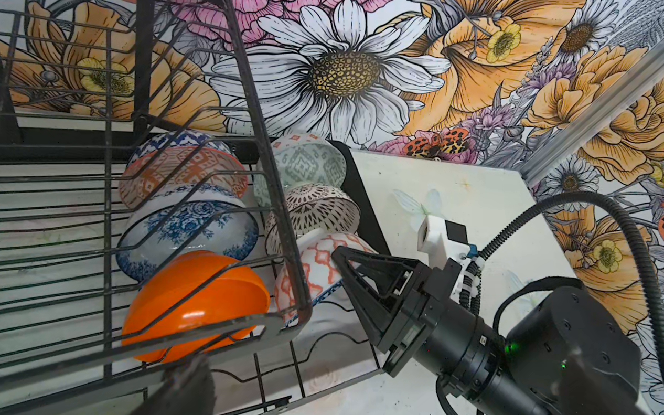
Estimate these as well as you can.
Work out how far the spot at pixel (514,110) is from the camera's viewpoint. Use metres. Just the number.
0.637

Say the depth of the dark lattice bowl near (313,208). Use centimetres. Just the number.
38.7

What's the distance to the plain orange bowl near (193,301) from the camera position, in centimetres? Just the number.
31.1

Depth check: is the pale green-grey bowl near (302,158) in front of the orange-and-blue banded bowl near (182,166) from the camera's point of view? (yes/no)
No.

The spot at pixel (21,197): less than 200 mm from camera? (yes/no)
No.

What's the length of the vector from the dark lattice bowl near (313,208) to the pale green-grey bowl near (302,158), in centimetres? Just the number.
7.3

